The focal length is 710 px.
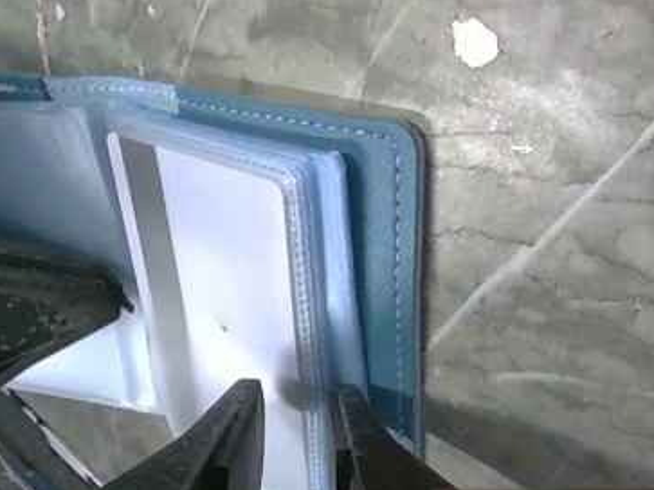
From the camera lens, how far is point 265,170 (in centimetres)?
12.8

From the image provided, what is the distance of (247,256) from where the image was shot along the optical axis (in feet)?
0.464

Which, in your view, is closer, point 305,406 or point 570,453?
point 570,453

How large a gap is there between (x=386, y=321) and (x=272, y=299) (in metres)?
0.023

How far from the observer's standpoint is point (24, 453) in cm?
34.7

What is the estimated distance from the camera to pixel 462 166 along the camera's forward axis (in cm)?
11.6

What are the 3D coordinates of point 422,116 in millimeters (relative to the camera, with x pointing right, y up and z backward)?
(15, 21, -117)

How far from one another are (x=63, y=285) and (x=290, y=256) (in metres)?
0.072

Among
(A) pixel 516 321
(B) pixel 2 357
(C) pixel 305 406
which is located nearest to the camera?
(A) pixel 516 321

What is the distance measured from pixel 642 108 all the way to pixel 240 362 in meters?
0.099

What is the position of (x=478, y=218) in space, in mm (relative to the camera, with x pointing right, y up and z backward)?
(25, 4, -117)

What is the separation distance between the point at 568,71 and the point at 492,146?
16 millimetres

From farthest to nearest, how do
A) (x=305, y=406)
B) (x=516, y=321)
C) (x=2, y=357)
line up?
(x=2, y=357)
(x=305, y=406)
(x=516, y=321)

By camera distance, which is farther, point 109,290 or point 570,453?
point 109,290

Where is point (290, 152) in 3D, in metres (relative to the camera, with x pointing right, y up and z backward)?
(-0.006, 0.016, -0.128)

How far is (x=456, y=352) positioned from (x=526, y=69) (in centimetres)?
5.4

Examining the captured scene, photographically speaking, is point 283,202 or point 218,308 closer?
point 283,202

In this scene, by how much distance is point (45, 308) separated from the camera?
173 millimetres

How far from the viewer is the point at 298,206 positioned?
0.415 ft

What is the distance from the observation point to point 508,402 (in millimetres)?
128

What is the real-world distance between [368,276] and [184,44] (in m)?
0.061

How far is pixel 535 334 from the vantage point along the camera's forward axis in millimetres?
118

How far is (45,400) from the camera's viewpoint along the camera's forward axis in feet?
0.971
